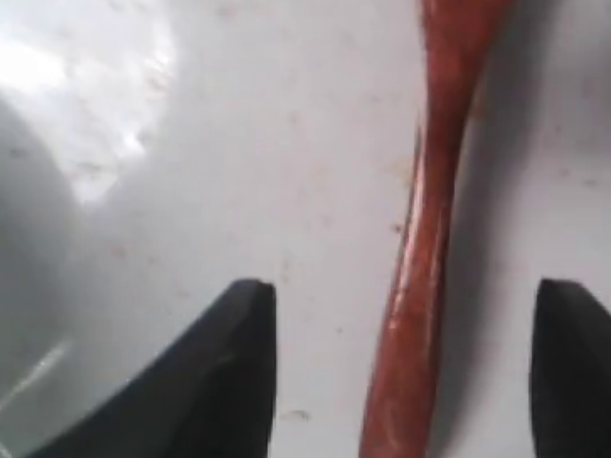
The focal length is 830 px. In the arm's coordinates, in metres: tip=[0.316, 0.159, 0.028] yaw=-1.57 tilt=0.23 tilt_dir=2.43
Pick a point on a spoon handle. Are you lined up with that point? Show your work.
Spoon handle: at (401, 398)
Going straight down, the gripper lands at: (436, 199)
Gap right in the picture ~ -0.005 m
Gap up in the picture ~ -0.050 m
Picture right, in the arm's axes = (cos(yaw), sin(yaw)) = (cos(-1.57), sin(-1.57)) = (0.001, -1.000)
Picture up, in the arm's axes = (-sin(yaw), cos(yaw)) = (1.000, 0.001)
Move = gap right * picture right + gap up * picture up = -0.005 * (0.001, -1.000) + (-0.050) * (1.000, 0.001) = (-0.050, 0.005) m
Target = tip + move = (0.316, 0.159) + (-0.050, 0.005) = (0.266, 0.164) m
Distance to move = sqrt((-0.050)**2 + 0.005**2) = 0.050 m
Lined up (within 0.02 m)? 0.050 >= 0.02, so no
